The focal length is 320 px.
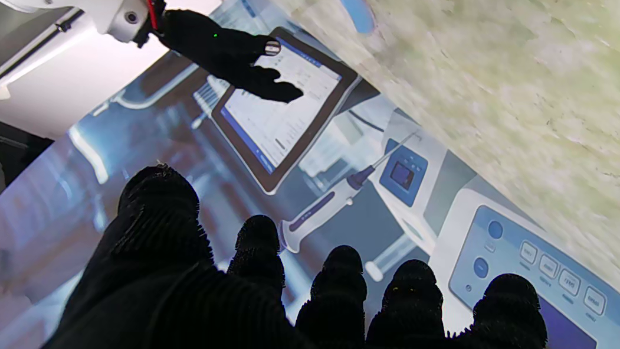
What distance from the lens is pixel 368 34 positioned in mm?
491

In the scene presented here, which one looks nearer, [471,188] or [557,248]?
[557,248]

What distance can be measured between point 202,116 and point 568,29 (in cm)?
95.2

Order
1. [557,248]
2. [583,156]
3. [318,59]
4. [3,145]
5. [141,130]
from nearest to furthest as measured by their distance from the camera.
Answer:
1. [583,156]
2. [557,248]
3. [318,59]
4. [141,130]
5. [3,145]

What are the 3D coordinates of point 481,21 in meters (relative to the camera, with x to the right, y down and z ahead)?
(0.138, -0.123, 0.249)

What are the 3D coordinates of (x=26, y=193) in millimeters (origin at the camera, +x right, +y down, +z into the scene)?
(-970, 66, 1140)

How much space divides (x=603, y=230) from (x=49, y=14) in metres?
1.821

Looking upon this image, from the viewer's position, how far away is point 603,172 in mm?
270

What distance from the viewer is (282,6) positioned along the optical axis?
91.2 cm

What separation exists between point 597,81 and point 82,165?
1.302 metres

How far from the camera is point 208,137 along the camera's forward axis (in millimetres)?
954

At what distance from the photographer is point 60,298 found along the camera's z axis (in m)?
0.909

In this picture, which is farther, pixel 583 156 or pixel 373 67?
pixel 373 67

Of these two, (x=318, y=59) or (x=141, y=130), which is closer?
(x=318, y=59)

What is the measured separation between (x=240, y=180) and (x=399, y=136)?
41.3cm

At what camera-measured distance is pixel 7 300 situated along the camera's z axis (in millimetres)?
979

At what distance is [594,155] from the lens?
0.262 m

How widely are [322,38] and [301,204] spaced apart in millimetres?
406

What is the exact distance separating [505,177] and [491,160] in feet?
0.118

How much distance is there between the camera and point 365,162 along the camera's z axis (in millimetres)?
727

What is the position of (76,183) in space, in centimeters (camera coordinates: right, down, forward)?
(-75.2, 3.0, 107.4)

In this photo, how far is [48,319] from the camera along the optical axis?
35.25 inches

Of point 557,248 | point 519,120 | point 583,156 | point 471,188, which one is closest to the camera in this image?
point 583,156
